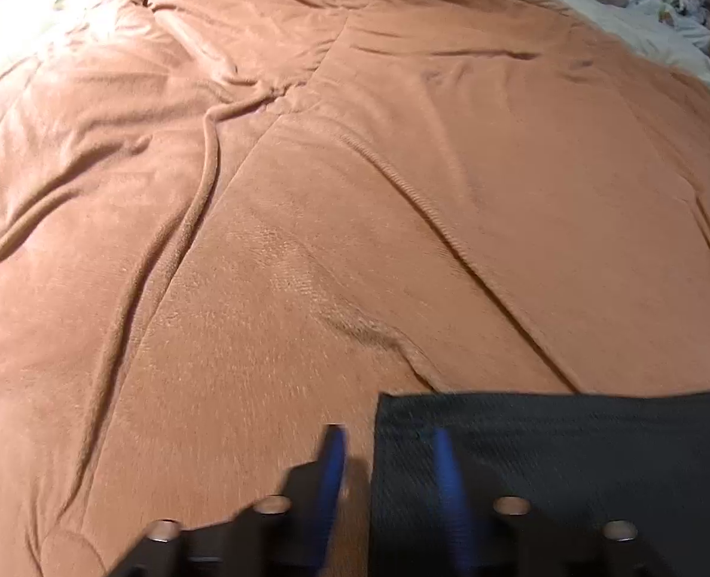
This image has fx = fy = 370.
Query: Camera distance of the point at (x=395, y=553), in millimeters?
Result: The point at (x=395, y=553) sits about 99 mm away.
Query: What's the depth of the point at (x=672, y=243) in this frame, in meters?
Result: Around 0.193 m.
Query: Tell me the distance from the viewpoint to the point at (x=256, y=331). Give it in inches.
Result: That's 6.5 in.
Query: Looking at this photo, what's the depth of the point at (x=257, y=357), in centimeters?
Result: Around 15.7 cm.
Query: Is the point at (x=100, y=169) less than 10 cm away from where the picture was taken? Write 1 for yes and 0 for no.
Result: 0
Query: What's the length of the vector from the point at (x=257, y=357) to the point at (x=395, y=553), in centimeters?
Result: Somewhere around 10.0 cm.
